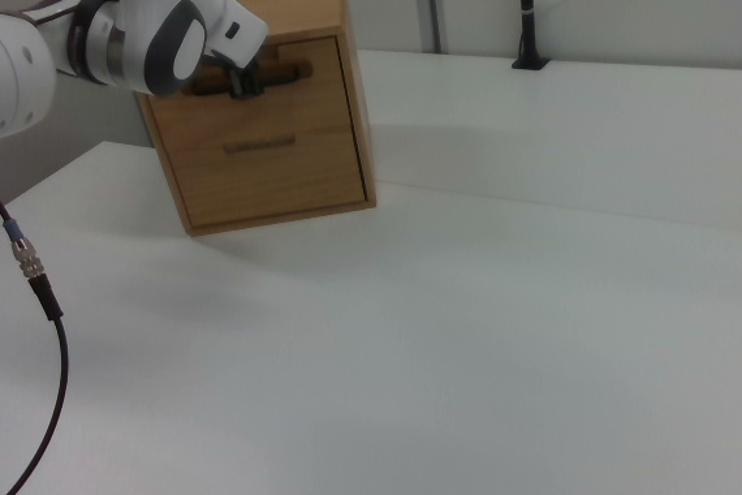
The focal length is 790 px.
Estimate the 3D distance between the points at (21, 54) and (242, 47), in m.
0.345
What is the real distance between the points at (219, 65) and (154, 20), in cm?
20.3
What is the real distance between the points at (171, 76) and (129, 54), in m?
0.049
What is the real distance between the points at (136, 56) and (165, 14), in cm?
5.7
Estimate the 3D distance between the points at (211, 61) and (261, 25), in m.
0.111
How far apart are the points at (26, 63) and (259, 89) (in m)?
0.523
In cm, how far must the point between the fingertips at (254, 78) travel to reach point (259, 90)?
3.0
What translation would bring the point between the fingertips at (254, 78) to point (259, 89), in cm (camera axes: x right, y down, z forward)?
1.2, 2.0, -2.2
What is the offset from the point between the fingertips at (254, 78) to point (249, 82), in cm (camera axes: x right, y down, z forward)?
0.4, 1.6, -5.6
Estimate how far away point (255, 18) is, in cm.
98.5
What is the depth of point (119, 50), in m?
0.869
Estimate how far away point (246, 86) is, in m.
1.090
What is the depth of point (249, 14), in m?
0.984
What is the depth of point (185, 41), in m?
0.885
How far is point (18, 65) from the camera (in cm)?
66.0
